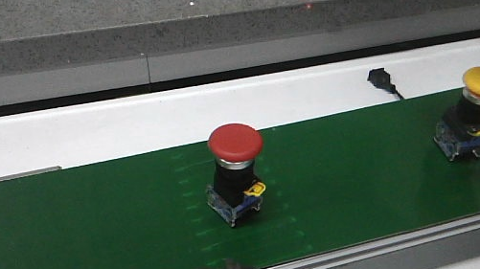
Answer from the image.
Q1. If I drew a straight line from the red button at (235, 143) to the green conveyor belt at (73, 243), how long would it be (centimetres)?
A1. 14.8 centimetres

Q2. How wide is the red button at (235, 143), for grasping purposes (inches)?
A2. 1.5 inches

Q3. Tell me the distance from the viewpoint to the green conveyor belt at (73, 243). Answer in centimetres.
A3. 35.9 centimetres

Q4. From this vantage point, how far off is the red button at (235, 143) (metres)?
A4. 0.321 metres

